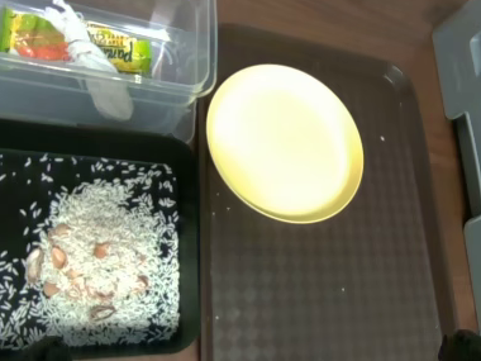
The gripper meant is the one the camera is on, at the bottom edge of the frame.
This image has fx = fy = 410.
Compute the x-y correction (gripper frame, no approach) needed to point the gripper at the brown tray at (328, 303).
8 cm right / 20 cm down

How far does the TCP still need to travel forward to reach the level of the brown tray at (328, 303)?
27 cm

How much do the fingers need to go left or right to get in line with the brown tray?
8 cm right

